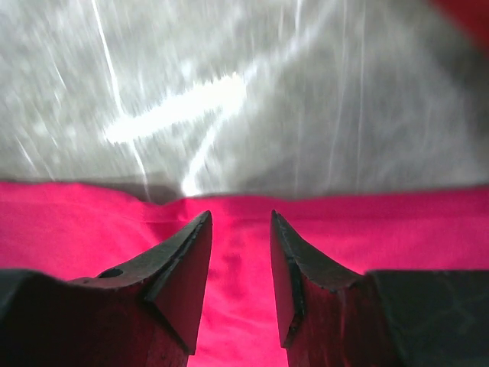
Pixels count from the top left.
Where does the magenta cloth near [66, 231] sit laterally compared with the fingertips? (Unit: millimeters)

Left 116 millimeters

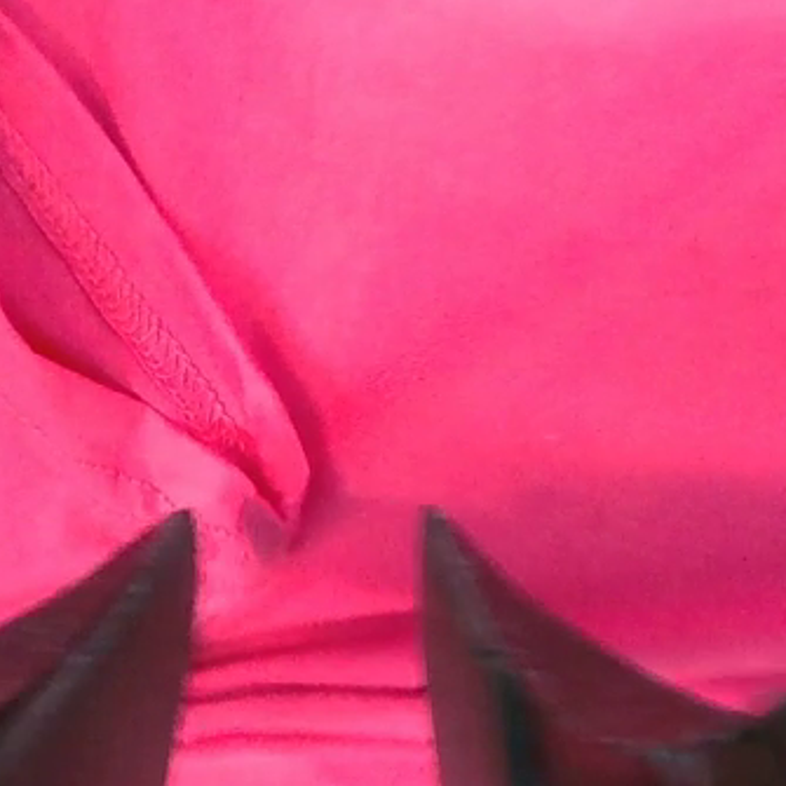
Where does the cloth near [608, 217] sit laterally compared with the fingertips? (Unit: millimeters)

Right 51 millimeters

